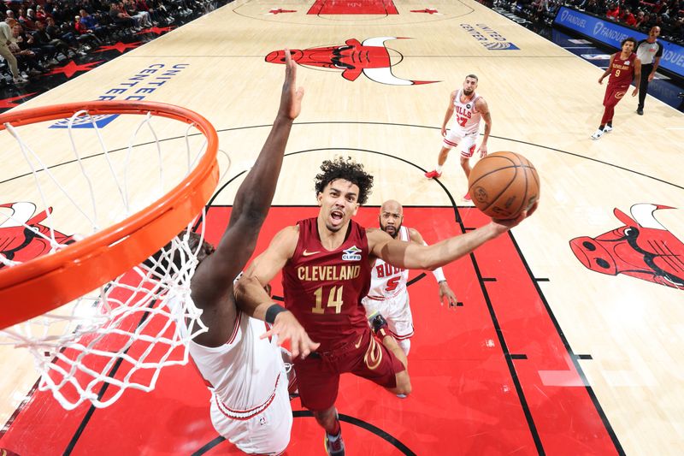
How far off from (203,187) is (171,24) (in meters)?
18.4

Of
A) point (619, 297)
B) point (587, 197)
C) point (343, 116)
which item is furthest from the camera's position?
point (343, 116)

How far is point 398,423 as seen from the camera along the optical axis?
2.83 meters

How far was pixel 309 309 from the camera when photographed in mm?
2357

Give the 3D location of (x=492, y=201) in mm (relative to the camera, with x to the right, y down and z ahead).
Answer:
(795, -140, 2053)

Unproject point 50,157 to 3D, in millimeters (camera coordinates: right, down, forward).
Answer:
(-4755, -1142, 6348)

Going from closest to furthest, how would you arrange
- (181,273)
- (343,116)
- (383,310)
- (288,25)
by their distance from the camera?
(181,273) < (383,310) < (343,116) < (288,25)

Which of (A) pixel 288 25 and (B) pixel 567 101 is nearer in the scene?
(B) pixel 567 101

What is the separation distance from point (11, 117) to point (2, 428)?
2265 millimetres

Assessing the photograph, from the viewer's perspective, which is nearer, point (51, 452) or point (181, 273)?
point (181, 273)

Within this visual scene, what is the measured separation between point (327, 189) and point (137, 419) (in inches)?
87.0

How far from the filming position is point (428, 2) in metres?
20.6

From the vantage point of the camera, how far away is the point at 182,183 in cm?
156

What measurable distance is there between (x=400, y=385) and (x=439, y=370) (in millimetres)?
544

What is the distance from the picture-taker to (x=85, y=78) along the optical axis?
392 inches

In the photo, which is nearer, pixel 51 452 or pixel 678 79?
pixel 51 452

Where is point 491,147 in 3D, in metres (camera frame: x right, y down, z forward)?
(2.55, -1.37, 6.66)

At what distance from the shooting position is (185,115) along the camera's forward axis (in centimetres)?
214

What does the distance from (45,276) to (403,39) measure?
45.9ft

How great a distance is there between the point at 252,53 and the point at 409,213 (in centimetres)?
948

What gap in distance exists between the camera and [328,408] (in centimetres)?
247

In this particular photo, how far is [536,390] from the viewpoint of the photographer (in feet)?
9.97

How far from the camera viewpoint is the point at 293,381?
2992 millimetres
